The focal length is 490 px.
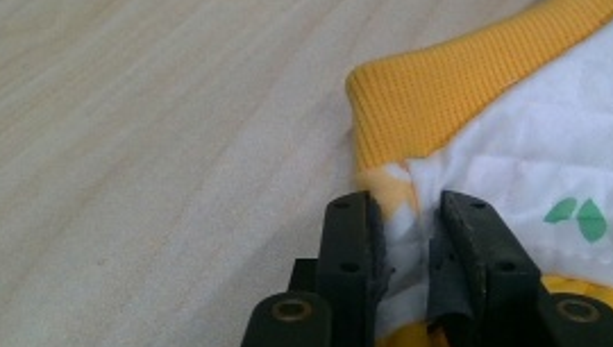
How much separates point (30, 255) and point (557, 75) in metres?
0.125

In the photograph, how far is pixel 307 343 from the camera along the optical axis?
62 mm

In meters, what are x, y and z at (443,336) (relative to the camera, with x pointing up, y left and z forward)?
(-0.028, -0.024, 0.081)

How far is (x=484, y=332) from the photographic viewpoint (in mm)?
71

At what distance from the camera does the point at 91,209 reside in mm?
123

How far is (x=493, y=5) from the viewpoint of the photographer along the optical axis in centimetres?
13.6

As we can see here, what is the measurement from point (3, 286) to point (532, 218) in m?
0.118

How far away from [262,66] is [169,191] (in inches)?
1.58

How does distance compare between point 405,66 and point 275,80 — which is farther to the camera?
point 275,80

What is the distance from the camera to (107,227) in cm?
12.1

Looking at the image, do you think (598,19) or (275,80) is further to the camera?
(275,80)

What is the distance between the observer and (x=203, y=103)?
0.430ft

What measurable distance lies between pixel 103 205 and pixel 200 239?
0.025m

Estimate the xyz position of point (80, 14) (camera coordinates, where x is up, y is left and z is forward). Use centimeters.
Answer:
(4.2, 5.9, 14.3)

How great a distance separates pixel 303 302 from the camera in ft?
0.233

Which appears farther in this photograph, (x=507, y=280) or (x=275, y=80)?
(x=275, y=80)

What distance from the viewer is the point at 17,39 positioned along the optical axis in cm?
14.1
